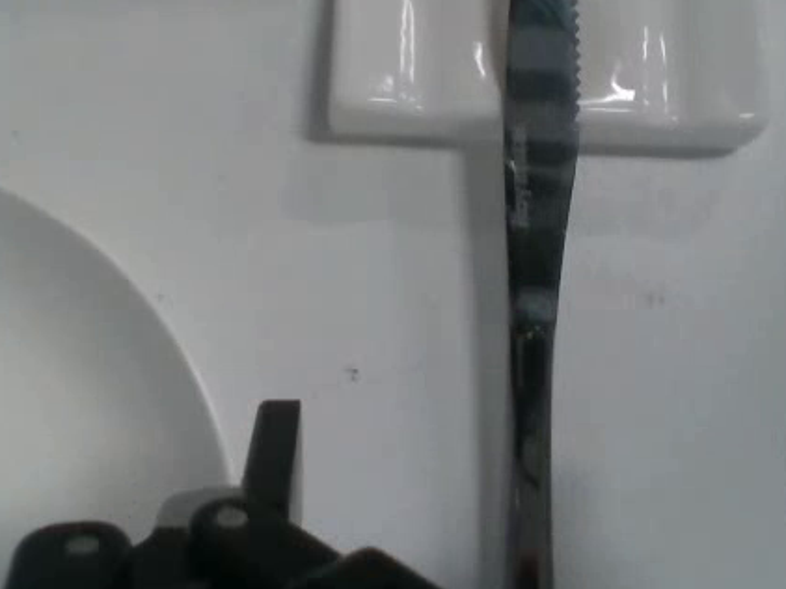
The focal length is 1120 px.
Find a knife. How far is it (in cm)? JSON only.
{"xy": [539, 232], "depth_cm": 26.2}
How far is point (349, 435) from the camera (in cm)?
26.3
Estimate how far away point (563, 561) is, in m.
0.261
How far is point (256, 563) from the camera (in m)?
0.119
